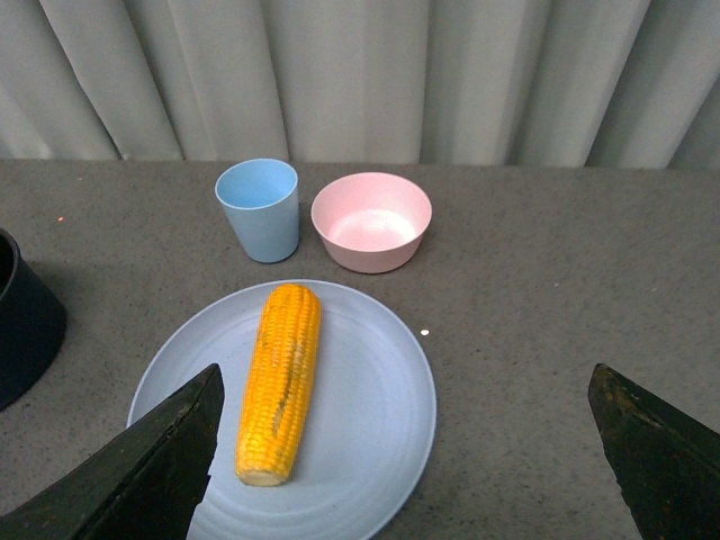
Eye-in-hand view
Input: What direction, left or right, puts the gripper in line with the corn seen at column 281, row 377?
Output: That's left.
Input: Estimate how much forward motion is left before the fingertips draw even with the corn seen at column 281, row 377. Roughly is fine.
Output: The corn seen at column 281, row 377 is 16cm ahead.
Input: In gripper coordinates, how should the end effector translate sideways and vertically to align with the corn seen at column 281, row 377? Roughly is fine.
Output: The gripper should go 6cm left and 15cm down.
